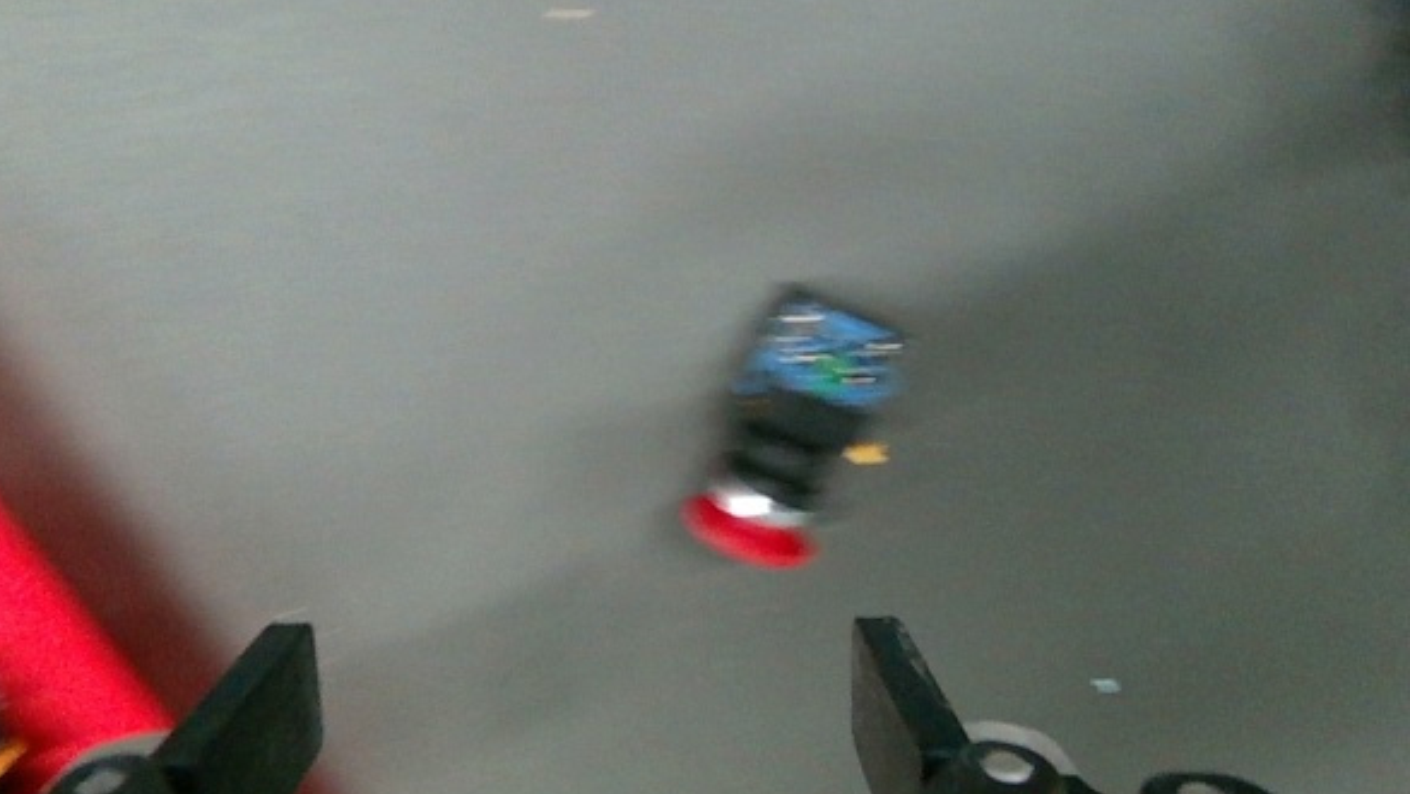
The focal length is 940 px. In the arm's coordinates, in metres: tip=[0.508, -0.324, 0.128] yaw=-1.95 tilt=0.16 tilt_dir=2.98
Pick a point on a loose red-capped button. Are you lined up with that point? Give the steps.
Loose red-capped button: pixel (795, 424)
Where the gripper would land: (599, 425)
Error right in the picture ≈ 0.056 m
Error up in the picture ≈ 0.010 m
Picture right, in the arm's axes = (cos(yaw), sin(yaw)) = (cos(-1.95), sin(-1.95)) = (-0.370, -0.929)
Picture up, in the arm's axes = (-sin(yaw), cos(yaw)) = (0.929, -0.370)
Move = error right × picture right + error up × picture up = 0.056 × (-0.370, -0.929) + 0.010 × (0.929, -0.370) = (-0.011, -0.056) m
Target = tip + move = (0.508, -0.324) + (-0.011, -0.056) = (0.497, -0.380) m
Length of the move = √((-0.011)² + (-0.056)²) = 0.057 m
Lined up (within 0.02 m)? 0.057 ≥ 0.02, so no
